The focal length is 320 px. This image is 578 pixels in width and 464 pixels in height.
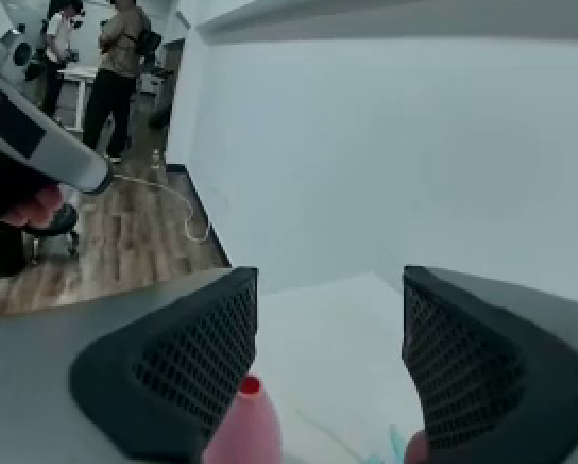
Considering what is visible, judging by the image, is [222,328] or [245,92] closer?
[222,328]

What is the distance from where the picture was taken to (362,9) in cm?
80.5

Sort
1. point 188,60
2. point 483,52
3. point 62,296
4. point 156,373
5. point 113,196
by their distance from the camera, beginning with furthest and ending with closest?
point 188,60 → point 113,196 → point 62,296 → point 483,52 → point 156,373

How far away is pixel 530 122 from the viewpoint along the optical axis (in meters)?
0.45

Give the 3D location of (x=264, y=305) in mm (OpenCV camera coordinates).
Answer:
(-45, 135, 625)

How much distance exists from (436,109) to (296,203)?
2.248 feet

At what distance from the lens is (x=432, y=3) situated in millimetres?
581

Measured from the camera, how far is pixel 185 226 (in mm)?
2407

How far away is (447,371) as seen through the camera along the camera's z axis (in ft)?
0.28

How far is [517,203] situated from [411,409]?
0.38m

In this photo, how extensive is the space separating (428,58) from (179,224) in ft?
7.01

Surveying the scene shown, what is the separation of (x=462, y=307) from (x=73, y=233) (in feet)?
7.34

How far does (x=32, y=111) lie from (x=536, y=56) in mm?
678

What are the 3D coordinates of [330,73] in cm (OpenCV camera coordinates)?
(13.4, -52.2, 98.2)

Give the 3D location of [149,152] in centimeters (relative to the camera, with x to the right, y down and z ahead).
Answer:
(-168.9, -86.8, 372.3)

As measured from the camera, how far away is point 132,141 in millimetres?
3939

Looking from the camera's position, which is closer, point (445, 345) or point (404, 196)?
point (445, 345)

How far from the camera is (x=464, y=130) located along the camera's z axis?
1.881 feet

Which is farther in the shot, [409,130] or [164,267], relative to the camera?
[164,267]

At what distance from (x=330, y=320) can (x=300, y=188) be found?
2.154ft

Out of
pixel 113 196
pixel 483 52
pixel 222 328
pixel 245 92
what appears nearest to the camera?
pixel 222 328

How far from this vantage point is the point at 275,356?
0.52m

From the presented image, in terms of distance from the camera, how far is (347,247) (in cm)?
95.8
